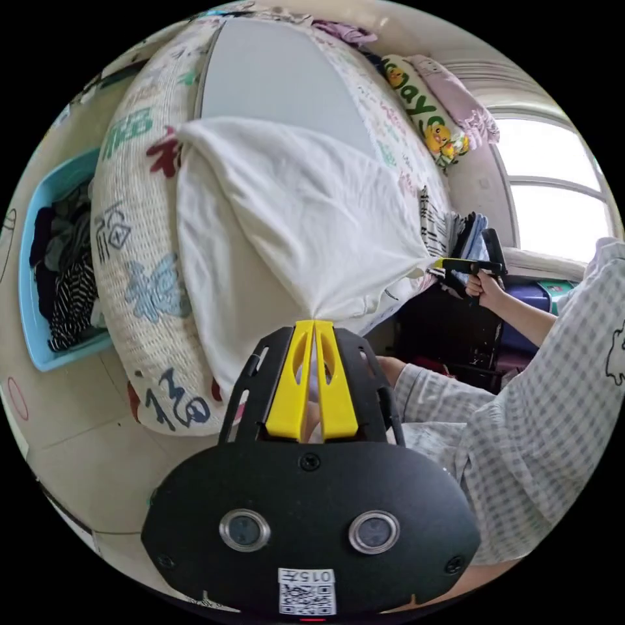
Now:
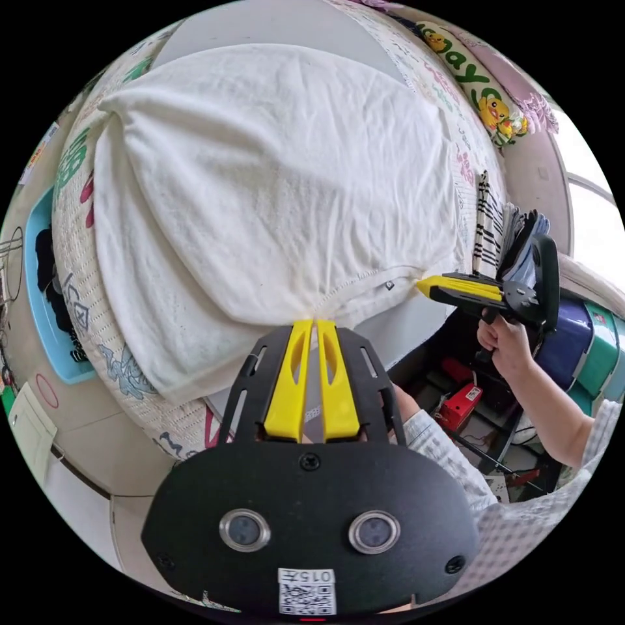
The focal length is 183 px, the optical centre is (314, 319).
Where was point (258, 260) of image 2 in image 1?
[281, 216]
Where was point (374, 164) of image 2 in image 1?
[343, 177]
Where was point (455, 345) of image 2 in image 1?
[422, 345]
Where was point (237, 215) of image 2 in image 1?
[270, 190]
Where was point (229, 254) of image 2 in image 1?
[265, 209]
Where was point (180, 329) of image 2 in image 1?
[224, 249]
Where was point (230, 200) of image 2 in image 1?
[267, 181]
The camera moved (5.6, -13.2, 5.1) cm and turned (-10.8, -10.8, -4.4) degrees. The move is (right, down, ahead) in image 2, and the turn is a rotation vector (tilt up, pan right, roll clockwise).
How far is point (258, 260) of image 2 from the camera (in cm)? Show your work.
Same point in image 1: (281, 216)
Lens distortion: too large to triangulate
Depth by eye ≈ 14.9 cm
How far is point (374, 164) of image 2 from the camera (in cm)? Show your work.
Same point in image 1: (343, 177)
Lens distortion: too large to triangulate
Depth by eye ≈ 16.5 cm
